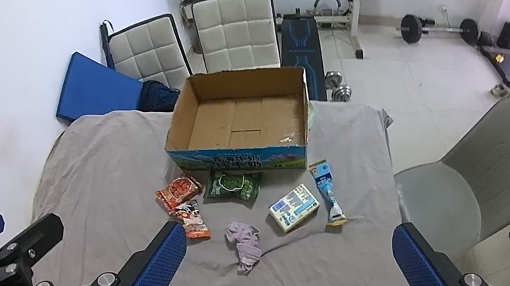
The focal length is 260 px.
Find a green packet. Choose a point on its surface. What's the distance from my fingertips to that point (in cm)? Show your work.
Where the fingertips would meet: pixel (290, 223), depth: about 12.9 cm
Green packet: pixel (223, 185), depth: about 58.7 cm
Ahead = object depth - fingertip depth = 58.7 - 12.9 = 45.8 cm
Right of the fingertips: about -15.2 cm
Down from the fingertips: about 4.1 cm
Distance = sqrt(ahead^2 + right^2 + down^2) = sqrt(45.8^2 + (-15.2)^2 + 4.1^2) = 48.4 cm
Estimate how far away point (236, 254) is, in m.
0.512
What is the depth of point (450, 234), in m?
0.757
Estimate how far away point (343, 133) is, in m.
0.668
